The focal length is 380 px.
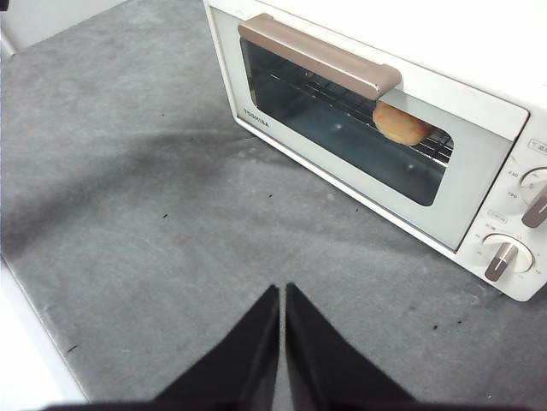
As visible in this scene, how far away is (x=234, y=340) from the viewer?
86 millimetres

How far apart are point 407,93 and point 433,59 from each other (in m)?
0.031

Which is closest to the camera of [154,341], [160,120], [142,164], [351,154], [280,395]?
[280,395]

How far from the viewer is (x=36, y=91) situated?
618 mm

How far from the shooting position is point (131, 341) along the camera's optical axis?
364 millimetres

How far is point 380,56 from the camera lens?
259 millimetres

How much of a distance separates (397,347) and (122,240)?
30.6 centimetres

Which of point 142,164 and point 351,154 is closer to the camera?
point 351,154

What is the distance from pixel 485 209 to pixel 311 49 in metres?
0.171

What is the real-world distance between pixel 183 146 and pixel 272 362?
44.5 centimetres

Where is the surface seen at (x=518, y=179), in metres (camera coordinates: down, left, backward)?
(-0.015, -0.148, -0.242)

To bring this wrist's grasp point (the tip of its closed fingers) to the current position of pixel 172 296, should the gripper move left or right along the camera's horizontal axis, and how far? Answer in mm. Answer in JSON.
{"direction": "left", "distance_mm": 109}

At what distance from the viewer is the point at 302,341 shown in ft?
0.287

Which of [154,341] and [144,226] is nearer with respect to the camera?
[154,341]

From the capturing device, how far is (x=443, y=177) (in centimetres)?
29.3

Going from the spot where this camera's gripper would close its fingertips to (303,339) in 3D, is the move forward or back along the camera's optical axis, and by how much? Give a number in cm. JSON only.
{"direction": "back", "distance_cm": 3.6}

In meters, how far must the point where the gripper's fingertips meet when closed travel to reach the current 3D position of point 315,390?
0.050

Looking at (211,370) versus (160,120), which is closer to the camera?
(211,370)

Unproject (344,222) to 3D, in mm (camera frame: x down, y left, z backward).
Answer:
(19, -70, -417)

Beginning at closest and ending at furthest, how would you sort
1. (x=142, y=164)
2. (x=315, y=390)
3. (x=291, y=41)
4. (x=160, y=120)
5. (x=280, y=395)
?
1. (x=315, y=390)
2. (x=291, y=41)
3. (x=280, y=395)
4. (x=142, y=164)
5. (x=160, y=120)

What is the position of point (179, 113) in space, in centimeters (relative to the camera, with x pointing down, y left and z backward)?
(-13.0, 14.5, -55.3)

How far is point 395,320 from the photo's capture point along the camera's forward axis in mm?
350

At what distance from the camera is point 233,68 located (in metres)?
0.434

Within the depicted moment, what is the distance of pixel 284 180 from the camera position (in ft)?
1.513

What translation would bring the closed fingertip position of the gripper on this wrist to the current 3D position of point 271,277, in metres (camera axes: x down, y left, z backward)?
(0.044, 0.010, -0.265)

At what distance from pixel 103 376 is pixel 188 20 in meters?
0.603

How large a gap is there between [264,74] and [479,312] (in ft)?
1.063
